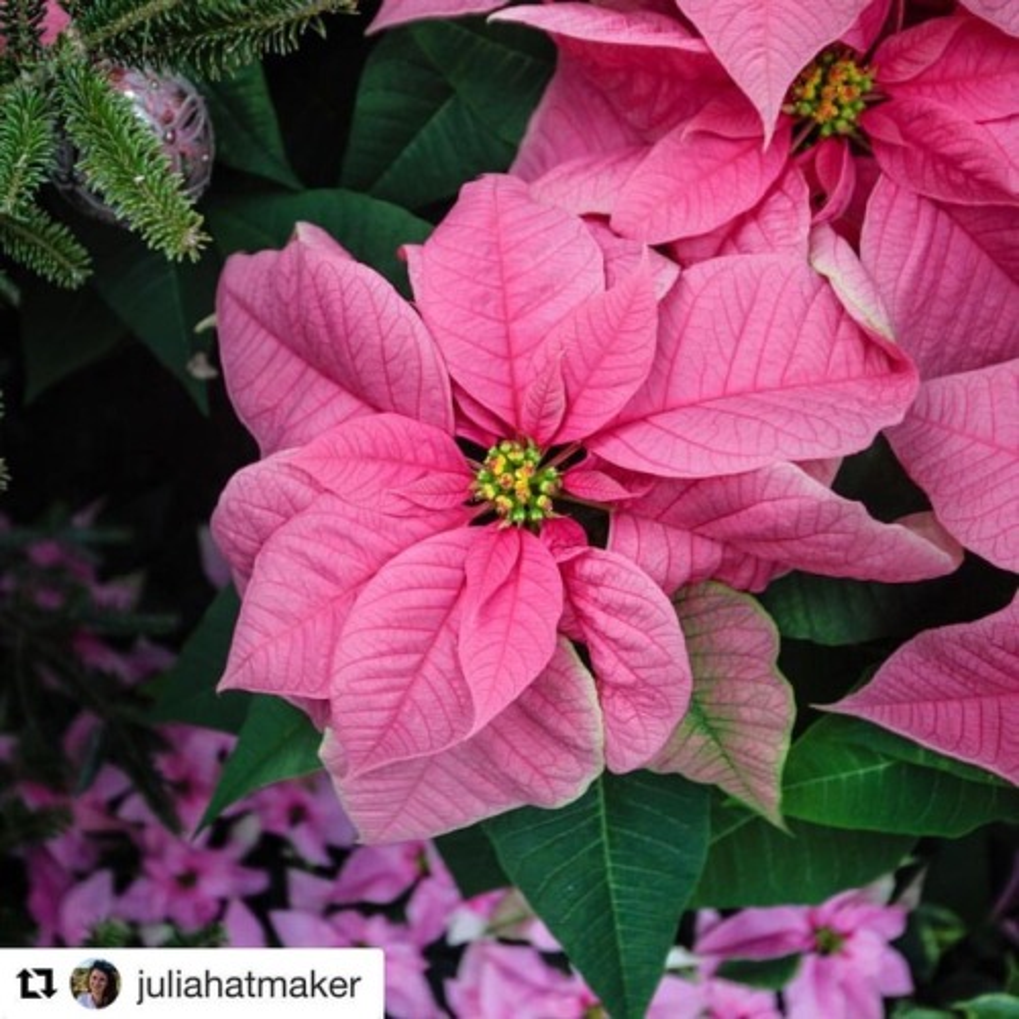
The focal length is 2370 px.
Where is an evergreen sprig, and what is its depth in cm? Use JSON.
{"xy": [125, 159], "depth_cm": 80.2}
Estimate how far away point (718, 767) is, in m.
0.853
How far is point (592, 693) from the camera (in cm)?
81.1
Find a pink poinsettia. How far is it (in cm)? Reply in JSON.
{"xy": [506, 490], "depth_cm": 82.9}
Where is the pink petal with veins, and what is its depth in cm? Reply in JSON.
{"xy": [755, 373], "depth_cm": 81.0}
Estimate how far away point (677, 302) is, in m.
0.824
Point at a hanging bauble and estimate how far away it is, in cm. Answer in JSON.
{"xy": [164, 123], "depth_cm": 87.8}
